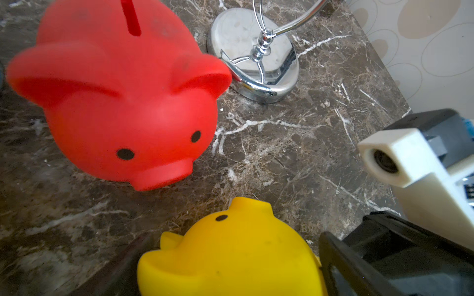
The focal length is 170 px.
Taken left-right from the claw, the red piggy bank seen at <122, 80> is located 47 mm left.
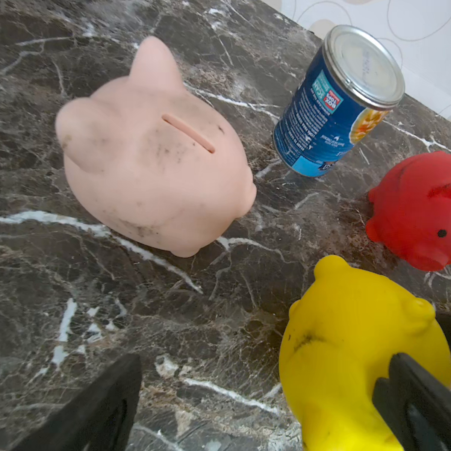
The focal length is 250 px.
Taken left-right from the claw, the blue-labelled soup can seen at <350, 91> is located 70 mm right.
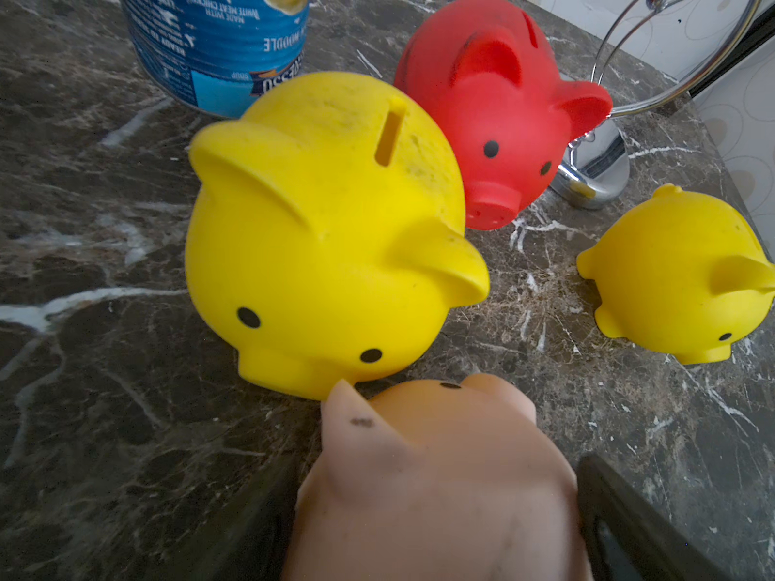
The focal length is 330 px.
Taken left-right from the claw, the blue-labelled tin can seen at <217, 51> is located 102 mm left.
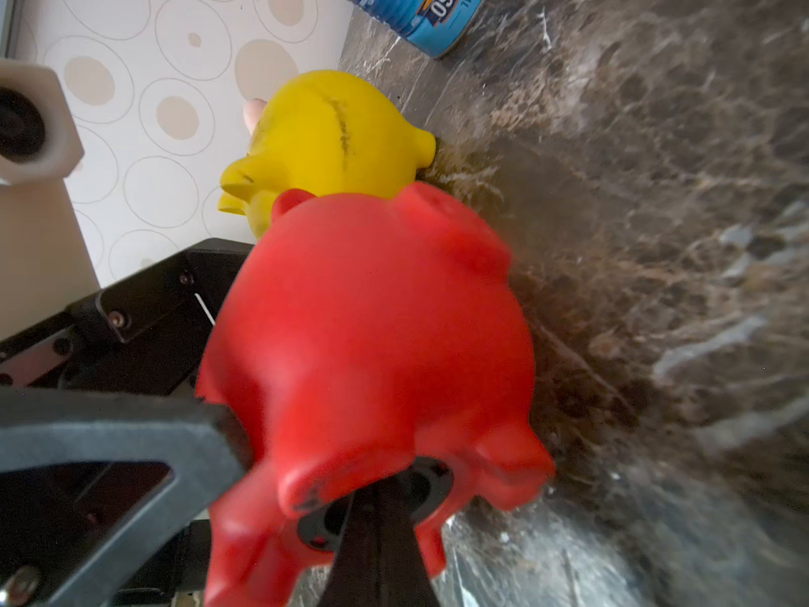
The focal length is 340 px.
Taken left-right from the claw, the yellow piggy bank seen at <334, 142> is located 23 mm left.
